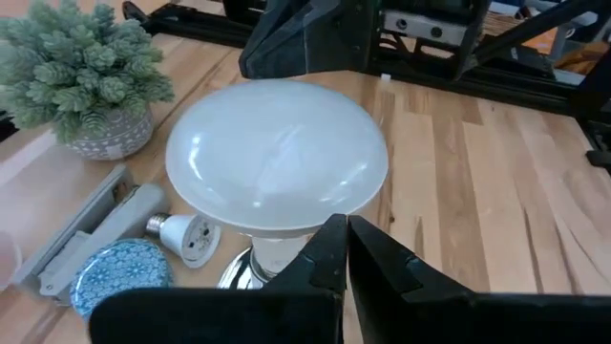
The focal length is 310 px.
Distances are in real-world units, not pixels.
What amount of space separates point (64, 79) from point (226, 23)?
0.364 meters

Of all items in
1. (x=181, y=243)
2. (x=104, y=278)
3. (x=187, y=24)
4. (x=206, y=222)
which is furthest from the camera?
(x=187, y=24)

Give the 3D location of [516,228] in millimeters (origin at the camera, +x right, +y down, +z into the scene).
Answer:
(220, 56, 323)

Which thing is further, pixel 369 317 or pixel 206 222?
pixel 206 222

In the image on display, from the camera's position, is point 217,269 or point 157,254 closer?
point 157,254

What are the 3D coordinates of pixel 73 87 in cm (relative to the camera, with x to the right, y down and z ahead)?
(-20.4, -7.6, 26.6)

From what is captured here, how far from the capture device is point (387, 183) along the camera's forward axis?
35.1 cm

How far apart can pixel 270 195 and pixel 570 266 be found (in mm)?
331

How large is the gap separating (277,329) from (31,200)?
37.0 cm

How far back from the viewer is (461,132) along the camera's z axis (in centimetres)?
42.9

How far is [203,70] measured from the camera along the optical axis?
1.572 ft

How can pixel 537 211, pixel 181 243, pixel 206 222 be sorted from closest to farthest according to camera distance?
1. pixel 181 243
2. pixel 206 222
3. pixel 537 211

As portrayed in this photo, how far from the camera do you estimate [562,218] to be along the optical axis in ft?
1.107

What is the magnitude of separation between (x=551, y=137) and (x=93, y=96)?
1.846 feet

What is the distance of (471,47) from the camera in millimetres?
166

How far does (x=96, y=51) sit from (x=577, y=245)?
0.489 m

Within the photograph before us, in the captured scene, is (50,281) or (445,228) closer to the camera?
(50,281)

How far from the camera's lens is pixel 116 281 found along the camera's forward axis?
0.212m

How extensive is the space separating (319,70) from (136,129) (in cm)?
23.1

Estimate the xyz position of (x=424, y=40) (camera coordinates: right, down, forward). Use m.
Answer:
(0.067, -0.077, 0.176)

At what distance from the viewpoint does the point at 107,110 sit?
0.287 meters

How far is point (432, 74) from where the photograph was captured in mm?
495

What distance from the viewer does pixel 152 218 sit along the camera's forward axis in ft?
0.879
